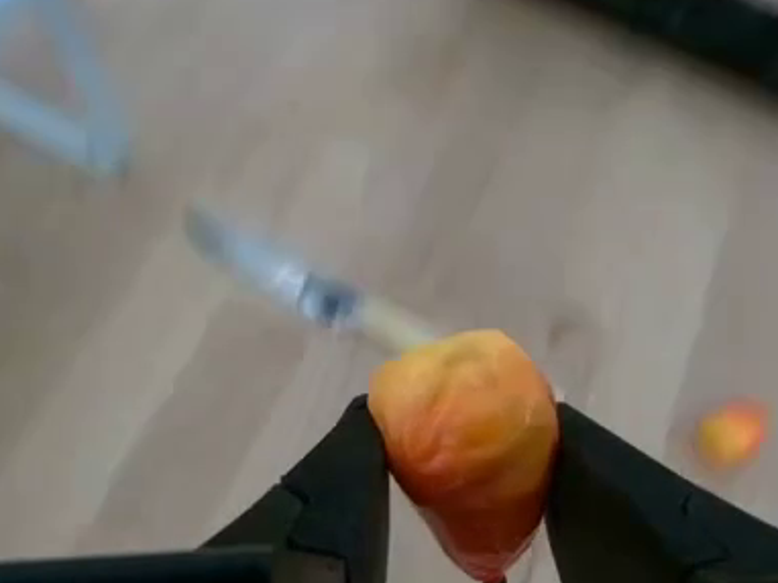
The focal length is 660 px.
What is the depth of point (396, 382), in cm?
9.7
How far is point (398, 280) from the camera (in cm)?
35.1
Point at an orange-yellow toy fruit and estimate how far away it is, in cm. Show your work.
Pixel: (463, 402)
Edges: (427, 521), (557, 433)
Apparent size = sqrt((557 - 427)**2 + (521 - 433)**2) = 157 px
Actual size ~ 2.2 cm
Distance from the camera = focal length * actual size / apparent size = 660 * 2.2 / 157 = 9.2 cm
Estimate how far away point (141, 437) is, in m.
0.30
